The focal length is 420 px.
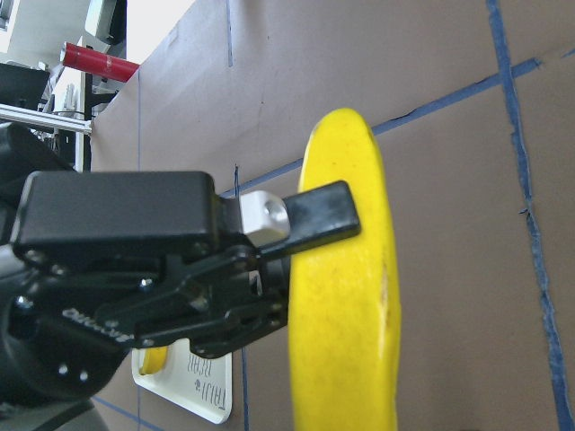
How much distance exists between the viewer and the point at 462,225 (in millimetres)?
354

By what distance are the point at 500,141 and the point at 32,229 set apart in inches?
12.97

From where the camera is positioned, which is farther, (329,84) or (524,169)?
(329,84)

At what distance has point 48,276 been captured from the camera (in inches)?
6.01

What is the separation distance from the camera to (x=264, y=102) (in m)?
0.59

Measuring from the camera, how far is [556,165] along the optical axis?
11.90 inches

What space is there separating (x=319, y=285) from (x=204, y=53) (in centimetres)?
69.1

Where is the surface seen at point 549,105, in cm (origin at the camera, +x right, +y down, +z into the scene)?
(19.4, -8.1, 30.9)

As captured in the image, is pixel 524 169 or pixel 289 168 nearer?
pixel 524 169

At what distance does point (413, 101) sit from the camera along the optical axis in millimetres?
400

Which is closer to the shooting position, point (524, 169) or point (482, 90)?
point (524, 169)

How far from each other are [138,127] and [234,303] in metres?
0.90

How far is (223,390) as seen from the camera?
61.6 centimetres

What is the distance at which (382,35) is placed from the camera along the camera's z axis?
0.44 m

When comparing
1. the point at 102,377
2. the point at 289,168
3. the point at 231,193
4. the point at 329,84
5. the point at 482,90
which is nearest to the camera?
the point at 102,377

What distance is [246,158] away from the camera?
61.7cm

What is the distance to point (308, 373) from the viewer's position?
14.7 cm

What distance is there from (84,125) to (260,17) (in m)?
0.88

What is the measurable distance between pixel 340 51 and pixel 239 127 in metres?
0.21

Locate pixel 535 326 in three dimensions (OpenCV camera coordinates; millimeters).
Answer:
(182, 83, 306)

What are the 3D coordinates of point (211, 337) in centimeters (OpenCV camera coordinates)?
(-3.7, 6.0, 20.1)

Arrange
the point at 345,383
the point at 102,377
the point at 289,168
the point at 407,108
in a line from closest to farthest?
the point at 345,383 < the point at 102,377 < the point at 407,108 < the point at 289,168

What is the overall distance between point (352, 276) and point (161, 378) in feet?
2.42
